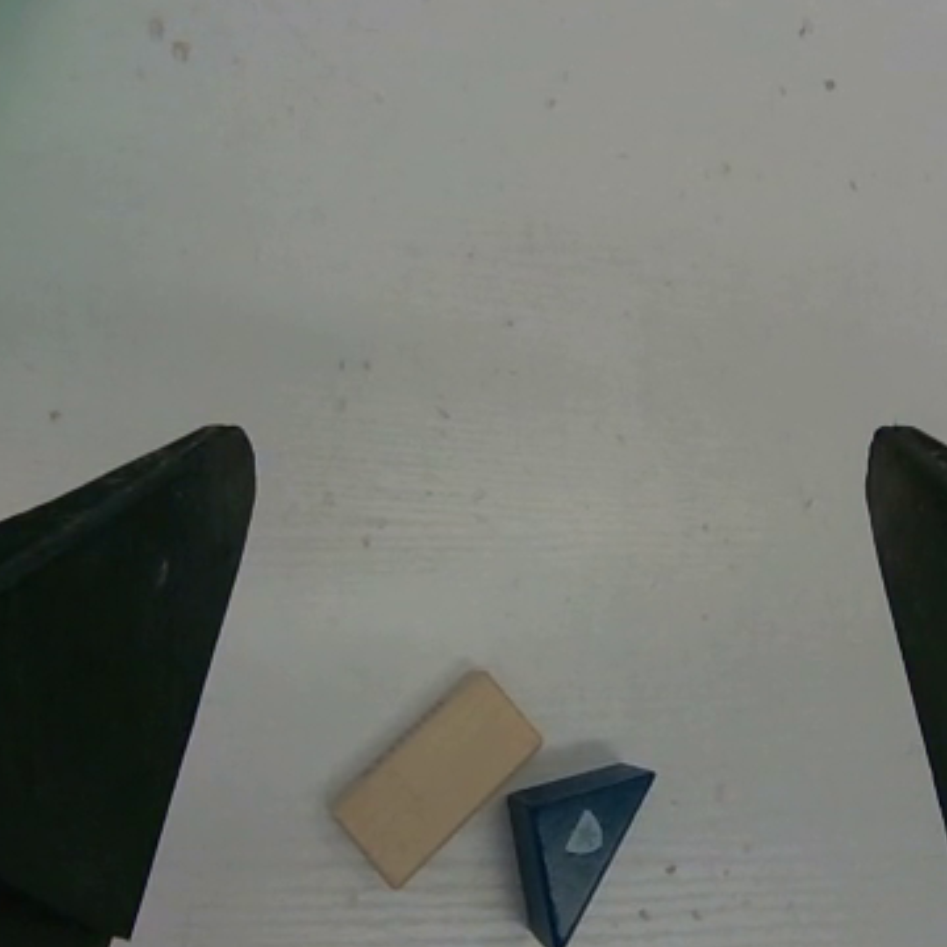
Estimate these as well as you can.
width across the tan wooden block at (x=464, y=751) = 3.0 centimetres
the tan wooden block at (x=464, y=751) maximum length = 5.8 centimetres
the tan wooden block at (x=464, y=751) to the blue block at (x=574, y=822) dist = 3.9 centimetres
range to the blue block at (x=574, y=822) = 29.8 centimetres
